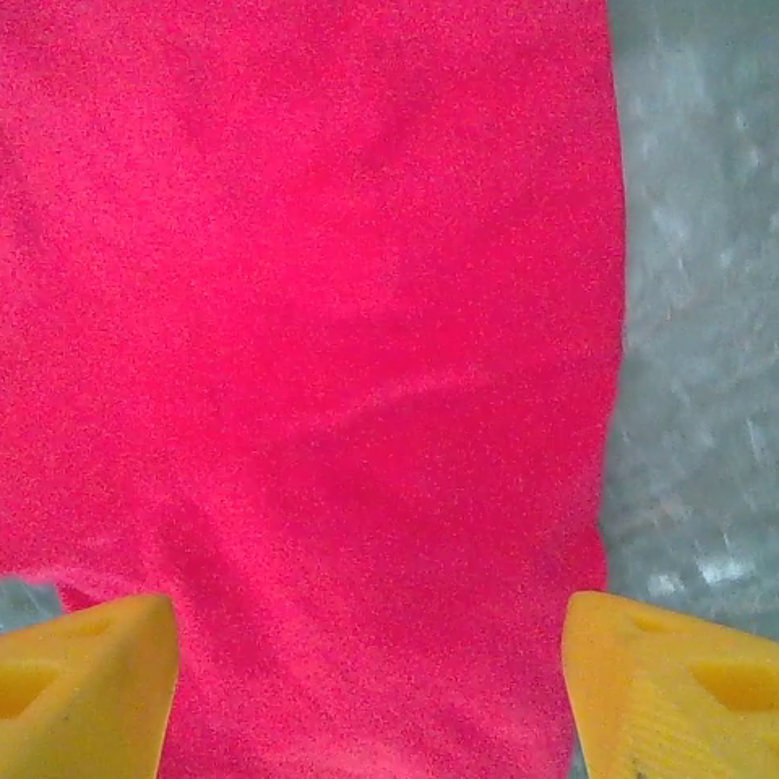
**Question:** lateral delta fingertips to the fabric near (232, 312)
Report lengths in metres.
**Answer:** left: 0.043

**Question:** Looking down the gripper's axis, how far ahead of the tips is the fabric (metres)?
**Answer:** 0.121

